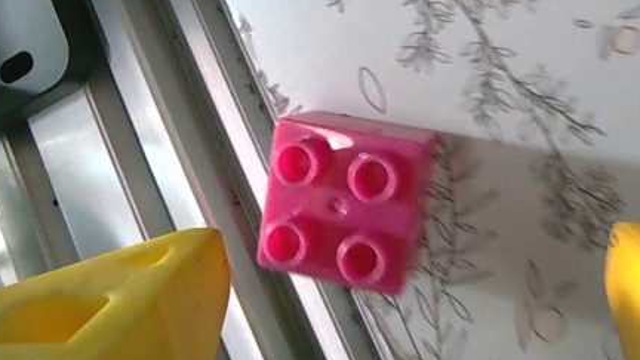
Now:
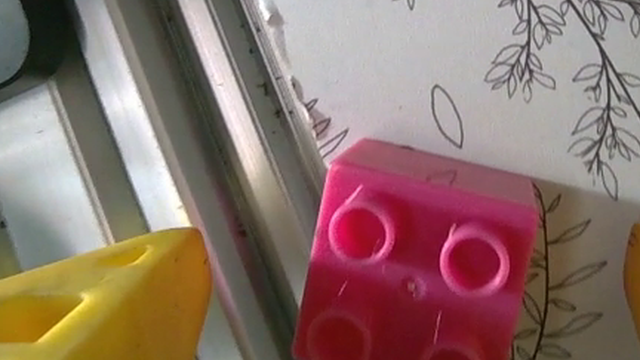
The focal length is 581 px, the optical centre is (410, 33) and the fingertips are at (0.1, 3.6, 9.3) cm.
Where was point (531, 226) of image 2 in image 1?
[416, 154]
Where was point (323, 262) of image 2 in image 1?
[272, 189]
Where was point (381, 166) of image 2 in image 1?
[314, 121]
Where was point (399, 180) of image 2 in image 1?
[324, 128]
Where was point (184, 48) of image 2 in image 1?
[186, 58]
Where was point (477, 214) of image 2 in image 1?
[376, 146]
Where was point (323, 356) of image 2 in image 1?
[272, 256]
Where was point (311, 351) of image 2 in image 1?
[266, 255]
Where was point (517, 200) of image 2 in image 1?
[411, 138]
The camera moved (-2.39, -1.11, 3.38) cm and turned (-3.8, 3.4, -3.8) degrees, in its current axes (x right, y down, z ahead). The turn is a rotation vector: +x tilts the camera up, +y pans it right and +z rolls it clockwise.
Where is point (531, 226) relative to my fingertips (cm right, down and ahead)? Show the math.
In image 1: (416, 154)
Lens distortion: small
Corrected for the turn = (416, 154) rotated by (3.8, -3.4, 3.8) degrees = (375, 113)
Parallax in x = 375 − 531 = -156 px
Pixels from centre = 375 − 410 = -35 px
Depth = (focal length × move right − pixels from centre × move ahead) / parallax = (581 × (-2.39) − (-35) × 3.38) / (-156) = (-1388.59 − (-118.3)) / (-156) = -1270.29 / (-156) = 8.1 cm
Right of the camera = (x − centre x) × depth / focal length = (531 − 410) × 8.1 / 581 = 1.7 cm
Down from the camera = (y − centre y) × depth / focal length = (226 − 33) × 8.1 / 581 = 2.7 cm
Offset = (right, down, depth) − fingertips = (1.7, 2.7, 8.1) − (0.1, 3.6, 9.3) = (1.6, -0.9, -1.2) cm
Between the fingers? maybe
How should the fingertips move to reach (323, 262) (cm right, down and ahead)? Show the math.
In image 1: (272, 189)
Lens distortion: small
Corrected for the turn = (272, 189) rotated by (3.8, -3.4, 3.8) degrees = (229, 140)
Parallax in y = 140 − 262 = -122 px
Pixels from centre = 140 − 33 = 107 px
Depth = (focal length × move down − pixels from centre × move ahead) / parallax = (581 × (-1.11) − 107 × 3.38) / (-122) = (-644.91 − 361.66) / (-122) = -1006.57 / (-122) = 8.3 cm
Right of the camera = (x − centre x) × depth / focal length = (323 − 410) × 8.3 / 581 = -1.2 cm
Down from the camera = (y − centre y) × depth / focal length = (262 − 33) × 8.3 / 581 = 3.3 cm
Offset = (right, down, depth) − fingertips = (-1.2, 3.3, 8.3) − (0.1, 3.6, 9.3) = (-1.3, -0.3, -1.0) cm
Between the fingers? yes
